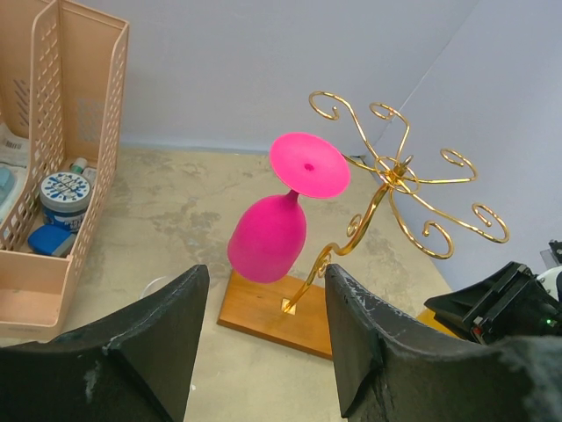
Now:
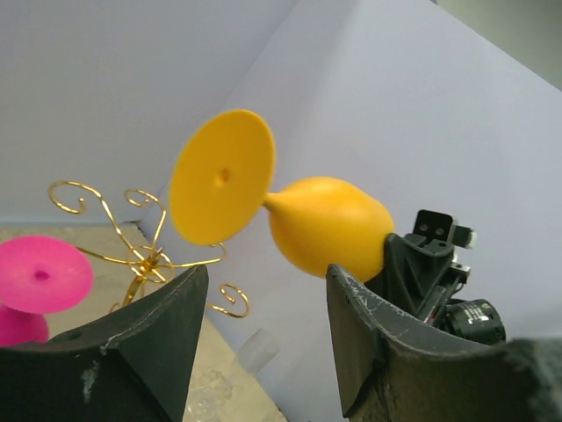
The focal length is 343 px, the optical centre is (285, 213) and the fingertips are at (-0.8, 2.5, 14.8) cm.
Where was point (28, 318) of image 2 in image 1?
[294, 208]
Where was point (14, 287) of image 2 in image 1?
[291, 172]
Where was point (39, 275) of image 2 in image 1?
[307, 167]
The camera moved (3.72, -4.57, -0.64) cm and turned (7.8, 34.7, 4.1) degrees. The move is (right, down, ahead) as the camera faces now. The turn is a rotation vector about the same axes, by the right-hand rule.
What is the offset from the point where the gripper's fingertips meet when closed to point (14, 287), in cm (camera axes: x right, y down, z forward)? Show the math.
Same point in image 1: (291, 172)
Lens distortion: small
Corrected for the turn = (291, 172) rotated by (-7.8, -34.7, -4.1) degrees = (55, 225)
Shift in y = 225 − 287 = -62 px
Pixels from centre = 225 − 213 = 12 px
Depth = (focal length × move down − pixels from centre × move ahead) / shift = (343 × (-4.57) − 12 × (-0.64)) / (-62) = (-1567.51 − (-7.68)) / (-62) = -1559.83 / (-62) = 25.2 cm
Right of the camera ≈ -20.2 cm
Down from the camera ≈ 5.5 cm
From the fingertips = (right, down, depth) − fingertips = (-20.2, 5.5, 25.2) − (-0.8, 2.5, 14.8) = (-19.4, 3.0, 10.4) cm
If I closed now, would that point be between the fingertips? no
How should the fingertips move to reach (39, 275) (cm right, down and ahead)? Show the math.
Same point in image 1: (307, 167)
Lens distortion: small
Corrected for the turn = (307, 167) rotated by (-7.8, -34.7, -4.1) degrees = (77, 219)
Shift in y = 219 − 275 = -56 px
Pixels from centre = 219 − 213 = 6 px
Depth = (focal length × move down − pixels from centre × move ahead) / shift = (343 × (-4.57) − 6 × (-0.64)) / (-56) = (-1567.51 − (-3.84)) / (-56) = -1563.67 / (-56) = 27.9 cm
Right of the camera ≈ -20.3 cm
Down from the camera ≈ 5.1 cm
From the fingertips = (right, down, depth) − fingertips = (-20.3, 5.1, 27.9) − (-0.8, 2.5, 14.8) = (-19.5, 2.6, 13.1) cm
If I closed now, would that point be between the fingertips? no
